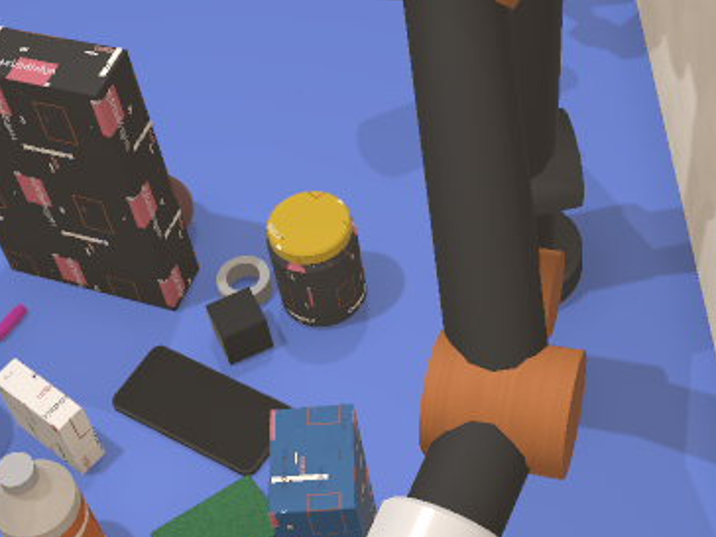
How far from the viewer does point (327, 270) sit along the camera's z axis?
1177 mm

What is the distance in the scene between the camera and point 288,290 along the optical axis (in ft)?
3.97

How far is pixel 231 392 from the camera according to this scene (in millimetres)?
1201

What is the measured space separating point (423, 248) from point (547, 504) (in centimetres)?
28.9

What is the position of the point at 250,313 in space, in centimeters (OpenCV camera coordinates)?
(-9.4, 4.0, 120.9)

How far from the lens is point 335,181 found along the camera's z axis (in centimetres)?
135.2

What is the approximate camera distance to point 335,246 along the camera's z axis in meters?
1.17

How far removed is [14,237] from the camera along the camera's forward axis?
1.28 metres

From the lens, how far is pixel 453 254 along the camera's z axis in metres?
0.68

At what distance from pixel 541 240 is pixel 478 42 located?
53.7 centimetres

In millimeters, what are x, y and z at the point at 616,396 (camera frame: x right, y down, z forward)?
(216, 107, 1164)

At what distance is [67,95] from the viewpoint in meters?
1.07

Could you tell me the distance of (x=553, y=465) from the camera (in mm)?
674

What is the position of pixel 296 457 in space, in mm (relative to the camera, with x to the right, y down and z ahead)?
(-44, 135, 977)
